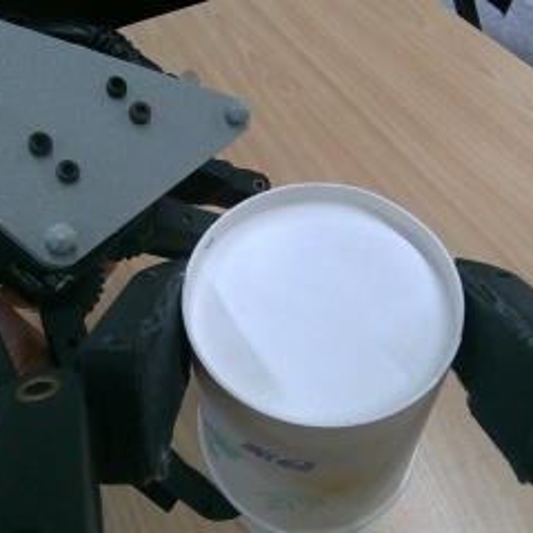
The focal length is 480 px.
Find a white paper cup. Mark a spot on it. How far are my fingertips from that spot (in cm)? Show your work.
Where the fingertips would meet: pixel (315, 294), depth ≈ 11.2 cm
White paper cup: pixel (325, 298), depth ≈ 8.4 cm
Forward = object depth − fingertip depth = 8.4 − 11.2 = -2.8 cm
Right of the fingertips ≈ 0.0 cm
Down from the fingertips ≈ -0.1 cm
Straight-line distance = √(forward² + right² + down²) = √((-2.8)² + 0.0² + (-0.1)²) = 2.8 cm
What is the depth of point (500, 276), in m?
0.09
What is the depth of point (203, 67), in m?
0.43
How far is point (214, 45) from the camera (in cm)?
45.0
